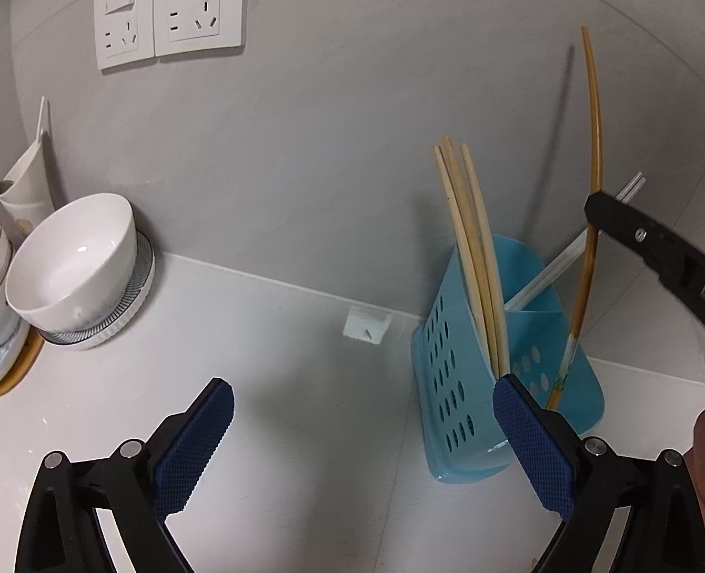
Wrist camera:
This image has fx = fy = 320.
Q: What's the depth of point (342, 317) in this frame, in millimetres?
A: 341 mm
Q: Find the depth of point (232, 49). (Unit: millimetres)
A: 178 mm
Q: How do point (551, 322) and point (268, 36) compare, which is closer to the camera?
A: point (268, 36)
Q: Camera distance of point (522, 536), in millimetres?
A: 202 mm
